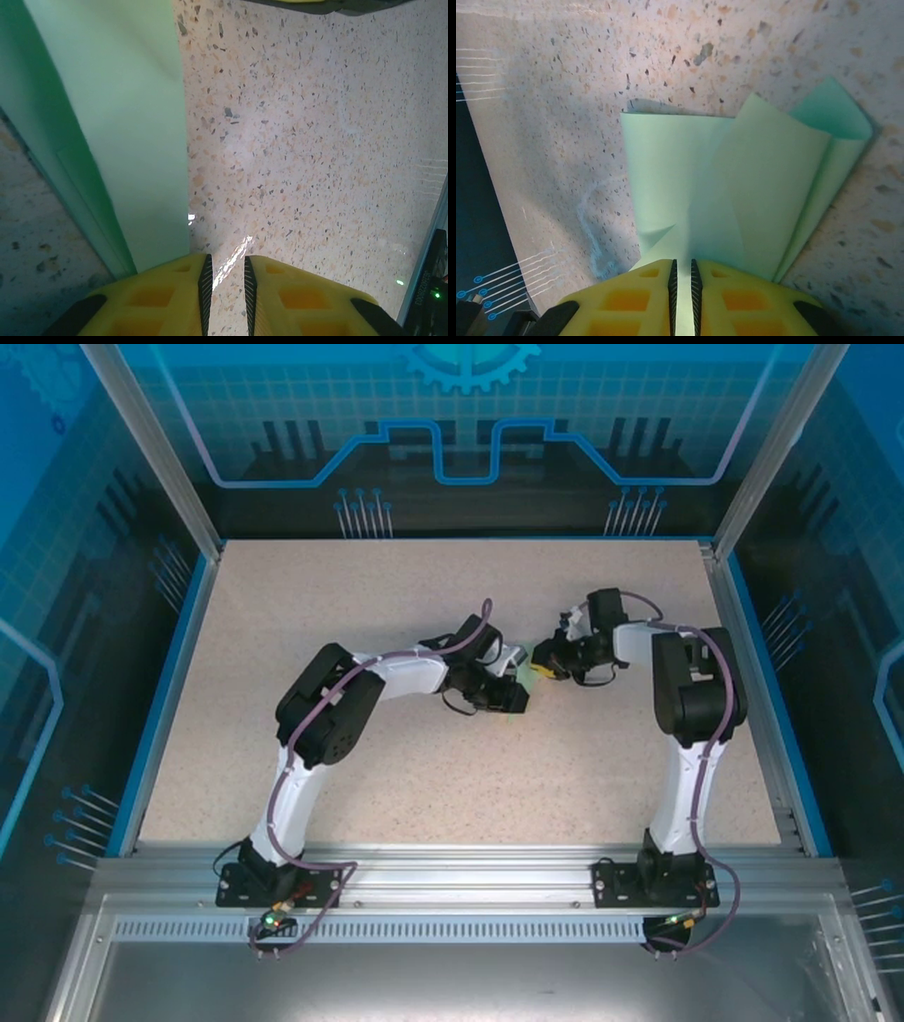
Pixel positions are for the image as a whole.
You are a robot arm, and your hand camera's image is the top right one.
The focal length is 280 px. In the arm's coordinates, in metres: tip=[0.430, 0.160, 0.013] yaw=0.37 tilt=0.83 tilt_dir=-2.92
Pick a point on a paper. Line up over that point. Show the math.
Paper: pixel (736, 182)
Going straight down, the gripper lands at: (696, 264)
Gap right in the image ~ 0.015 m
Gap up in the image ~ 0.037 m
Image right, in the arm's axes = (cos(yaw), sin(yaw)) = (cos(0.37), sin(0.37)) = (0.932, 0.362)
Image up, in the arm's axes = (-sin(yaw), cos(yaw)) = (-0.362, 0.932)
Move = gap right * image right + gap up * image up = 0.015 * (0.932, 0.362) + 0.037 * (-0.362, 0.932) = (0.001, 0.040) m
New position = tip + move = (0.430, 0.160) + (0.001, 0.040) = (0.431, 0.200) m
Distance to move = sqrt(0.001**2 + 0.040**2) = 0.040 m
Lined up already (within 0.02 m)? 0.040 >= 0.02, so no
